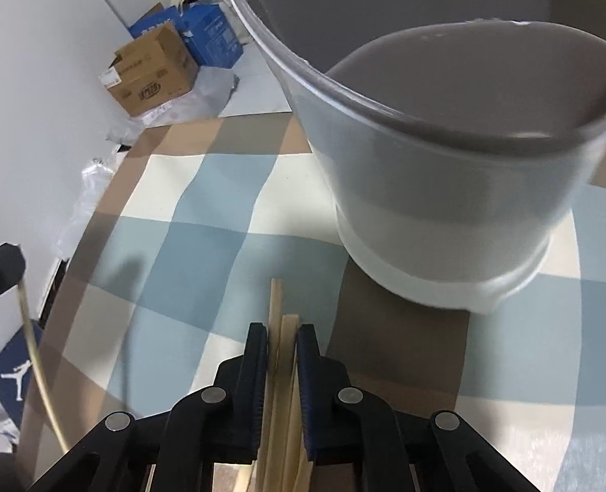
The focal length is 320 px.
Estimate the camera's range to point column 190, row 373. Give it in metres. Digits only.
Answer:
0.151
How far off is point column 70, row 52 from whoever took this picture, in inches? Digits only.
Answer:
26.3
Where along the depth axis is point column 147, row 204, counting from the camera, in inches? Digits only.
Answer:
8.8
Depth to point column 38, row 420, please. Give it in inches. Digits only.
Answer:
6.2
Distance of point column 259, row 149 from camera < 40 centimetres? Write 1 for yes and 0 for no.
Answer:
1
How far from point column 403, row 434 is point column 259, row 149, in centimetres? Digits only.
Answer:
19.6
